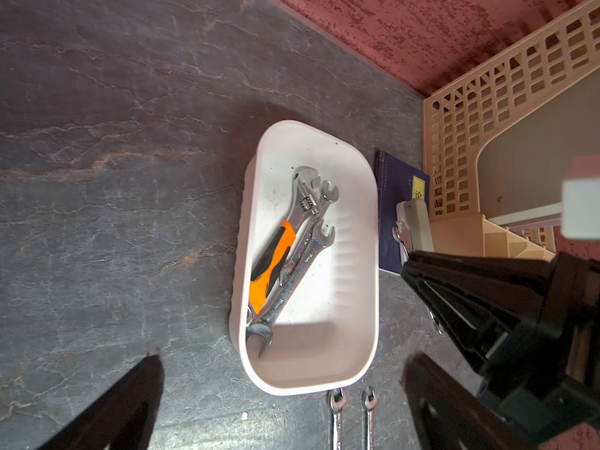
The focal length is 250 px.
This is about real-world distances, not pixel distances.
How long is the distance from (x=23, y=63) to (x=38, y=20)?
4.2 cm

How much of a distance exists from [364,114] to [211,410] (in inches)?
17.45

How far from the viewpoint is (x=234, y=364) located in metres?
0.262

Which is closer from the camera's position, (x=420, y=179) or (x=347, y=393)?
(x=347, y=393)

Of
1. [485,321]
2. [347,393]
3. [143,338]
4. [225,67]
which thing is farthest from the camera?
[347,393]

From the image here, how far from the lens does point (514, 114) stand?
0.399 meters

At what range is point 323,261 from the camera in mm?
342

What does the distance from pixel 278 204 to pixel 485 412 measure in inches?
10.56

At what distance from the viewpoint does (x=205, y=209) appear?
0.268 m

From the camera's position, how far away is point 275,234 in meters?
0.302

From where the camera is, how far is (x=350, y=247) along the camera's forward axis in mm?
337

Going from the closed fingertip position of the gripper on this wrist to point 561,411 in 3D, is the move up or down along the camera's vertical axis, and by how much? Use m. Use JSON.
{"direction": "down", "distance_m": 0.034}

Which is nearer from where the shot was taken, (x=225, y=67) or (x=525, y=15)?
(x=225, y=67)

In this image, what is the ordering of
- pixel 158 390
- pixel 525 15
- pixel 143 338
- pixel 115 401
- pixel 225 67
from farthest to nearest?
pixel 525 15
pixel 225 67
pixel 143 338
pixel 158 390
pixel 115 401

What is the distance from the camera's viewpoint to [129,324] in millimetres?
215

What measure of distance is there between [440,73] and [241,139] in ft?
1.533

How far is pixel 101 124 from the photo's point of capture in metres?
0.224

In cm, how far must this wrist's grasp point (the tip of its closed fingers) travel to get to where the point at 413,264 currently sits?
14.8

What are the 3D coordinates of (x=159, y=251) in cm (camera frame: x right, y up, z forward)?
(-13.6, -2.4, 23.7)

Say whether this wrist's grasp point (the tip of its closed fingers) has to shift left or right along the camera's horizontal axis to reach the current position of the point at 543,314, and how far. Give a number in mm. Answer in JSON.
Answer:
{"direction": "right", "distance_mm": 139}

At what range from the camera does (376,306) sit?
0.959ft

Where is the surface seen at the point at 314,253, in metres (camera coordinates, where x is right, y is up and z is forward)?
(0.017, -0.034, 0.322)

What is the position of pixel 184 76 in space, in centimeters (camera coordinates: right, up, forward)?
(-13.0, 15.7, 27.5)

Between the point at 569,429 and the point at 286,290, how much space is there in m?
0.219

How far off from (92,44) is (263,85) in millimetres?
184

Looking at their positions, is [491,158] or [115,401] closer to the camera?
[115,401]

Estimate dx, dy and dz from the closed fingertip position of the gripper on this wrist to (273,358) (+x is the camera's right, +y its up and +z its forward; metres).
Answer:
(-0.023, -0.087, 0.180)
